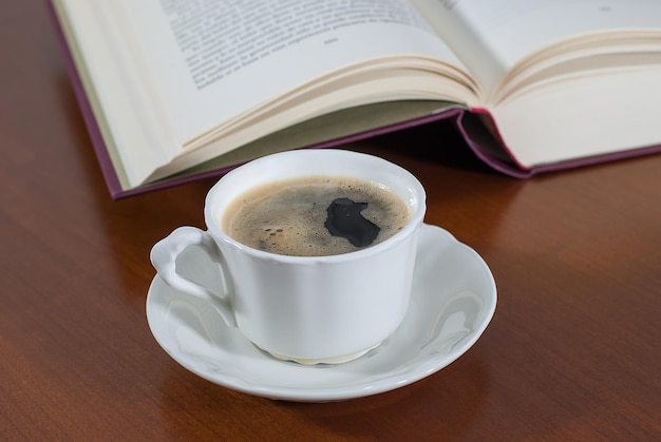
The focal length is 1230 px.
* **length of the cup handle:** 43 mm
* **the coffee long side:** 76 mm
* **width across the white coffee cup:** 81 mm
